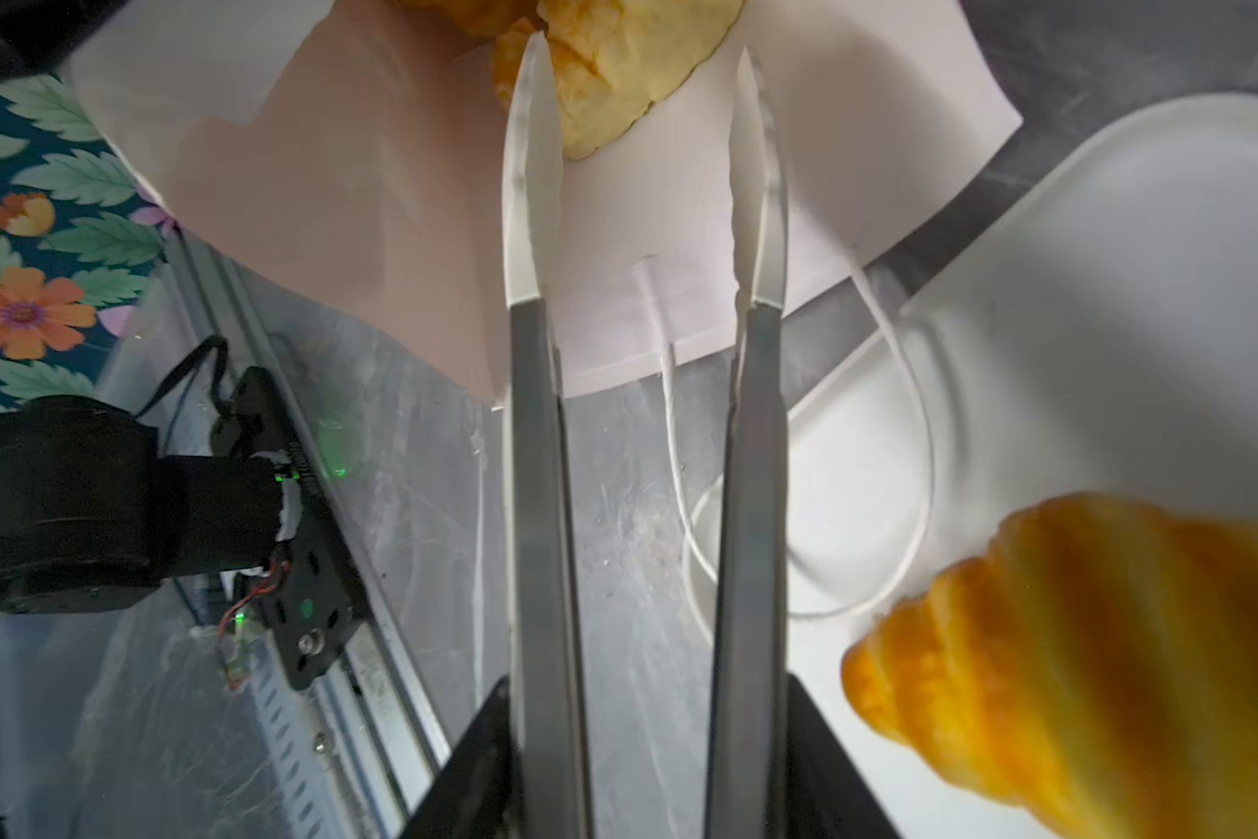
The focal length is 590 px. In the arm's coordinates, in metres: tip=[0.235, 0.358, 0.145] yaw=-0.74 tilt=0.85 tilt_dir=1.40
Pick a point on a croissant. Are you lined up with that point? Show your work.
Croissant: pixel (1171, 679)
Spot straight below the gripper: (637, 704)
Offset right in the image ≈ 0.080 m
Offset up in the image ≈ -0.004 m
Image right, in the arm's axes = (cos(yaw), sin(yaw)) = (cos(-0.74), sin(-0.74)) = (0.738, -0.674)
Image up, in the arm's axes = (-sin(yaw), cos(yaw)) = (0.674, 0.738)
Move = offset right × image right + offset up × image up = 0.080 × (0.738, -0.674) + (-0.004) × (0.674, 0.738) = (0.056, -0.057) m
Goal = tip + move = (0.235, 0.358) + (0.056, -0.057) = (0.291, 0.301) m
Distance to move = √(0.056² + (-0.057)²) = 0.080 m
Lined up (within 0.02 m)? 0.080 ≥ 0.02, so no
